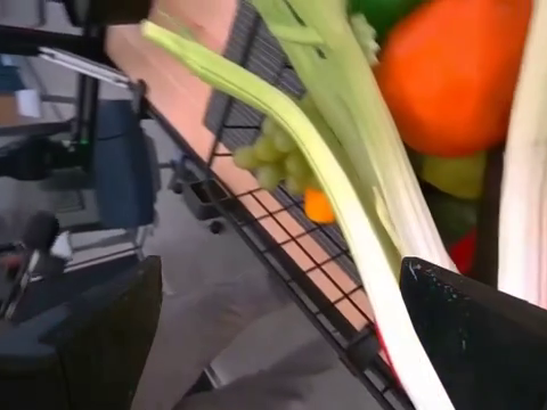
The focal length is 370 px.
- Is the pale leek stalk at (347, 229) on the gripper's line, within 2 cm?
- no
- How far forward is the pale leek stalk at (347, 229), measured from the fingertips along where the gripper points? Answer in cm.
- 7.2 cm
